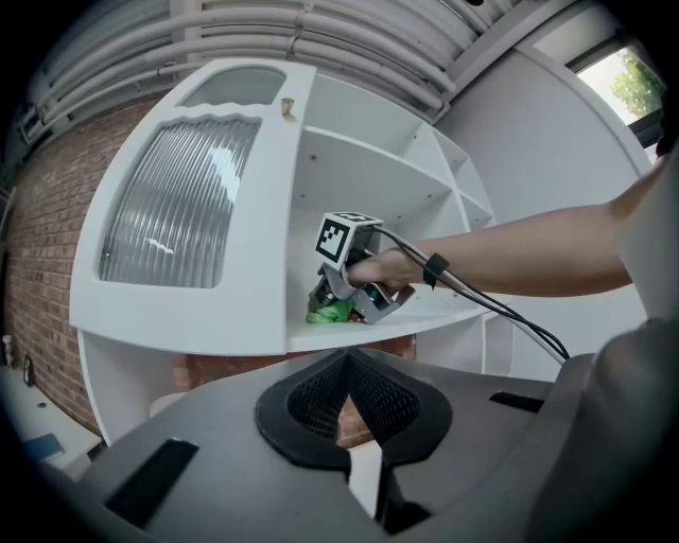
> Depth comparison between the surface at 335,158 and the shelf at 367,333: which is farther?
the surface at 335,158
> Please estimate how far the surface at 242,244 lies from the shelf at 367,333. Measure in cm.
about 16.9 cm
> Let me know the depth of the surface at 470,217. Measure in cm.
about 49.1 cm
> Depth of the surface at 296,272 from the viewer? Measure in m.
about 0.406 m
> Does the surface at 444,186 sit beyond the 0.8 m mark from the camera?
no
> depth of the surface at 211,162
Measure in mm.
about 142 mm
